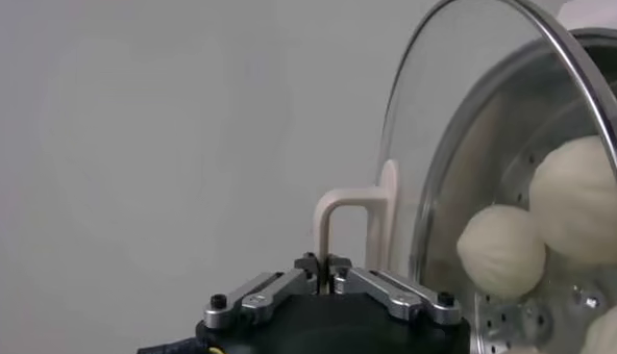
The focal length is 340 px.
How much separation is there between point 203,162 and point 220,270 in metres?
0.168

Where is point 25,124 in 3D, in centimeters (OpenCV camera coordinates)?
(-42.5, -7.9, 50.4)

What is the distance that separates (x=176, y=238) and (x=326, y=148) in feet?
0.875

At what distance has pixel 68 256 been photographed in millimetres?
521

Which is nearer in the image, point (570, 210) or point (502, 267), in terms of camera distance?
point (570, 210)

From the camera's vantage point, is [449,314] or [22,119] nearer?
[449,314]

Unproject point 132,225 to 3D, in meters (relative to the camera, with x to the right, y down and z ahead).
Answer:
(-0.269, 0.074, 0.517)

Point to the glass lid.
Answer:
(457,111)

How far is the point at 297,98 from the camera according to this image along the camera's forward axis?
19.29 inches

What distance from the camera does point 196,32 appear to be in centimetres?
49.0

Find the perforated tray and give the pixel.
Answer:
(519,322)

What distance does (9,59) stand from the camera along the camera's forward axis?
494mm

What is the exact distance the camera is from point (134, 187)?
1.676 ft

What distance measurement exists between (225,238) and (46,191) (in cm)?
28.2

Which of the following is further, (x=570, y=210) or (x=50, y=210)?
(x=50, y=210)

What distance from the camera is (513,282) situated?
268mm

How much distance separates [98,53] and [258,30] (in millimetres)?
239

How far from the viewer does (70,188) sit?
510 mm

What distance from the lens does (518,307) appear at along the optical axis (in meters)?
0.286
